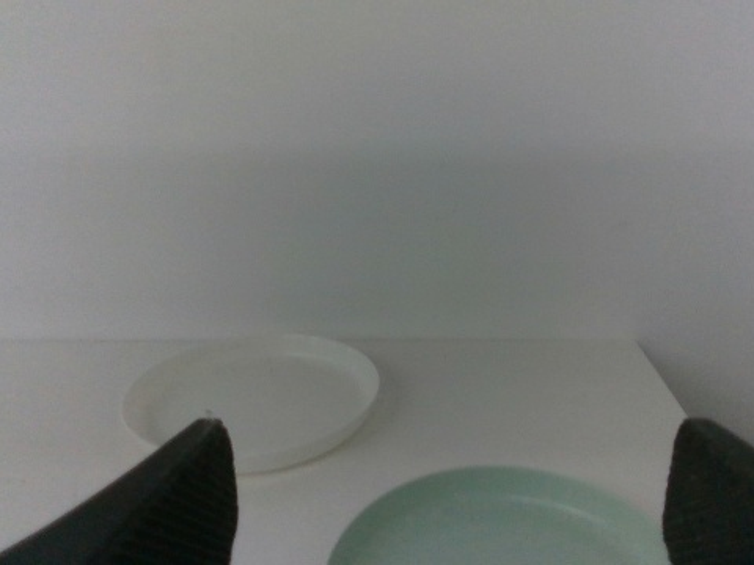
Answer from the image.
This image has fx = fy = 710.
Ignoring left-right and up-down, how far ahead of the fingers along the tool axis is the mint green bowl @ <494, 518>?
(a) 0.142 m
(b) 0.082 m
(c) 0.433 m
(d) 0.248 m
(d)
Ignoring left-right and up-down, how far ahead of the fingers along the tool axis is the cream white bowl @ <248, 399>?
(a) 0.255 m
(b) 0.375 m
(b)
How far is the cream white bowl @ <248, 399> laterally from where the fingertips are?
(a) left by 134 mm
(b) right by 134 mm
(a)
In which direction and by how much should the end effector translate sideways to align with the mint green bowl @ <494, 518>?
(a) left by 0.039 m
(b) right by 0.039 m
(b)
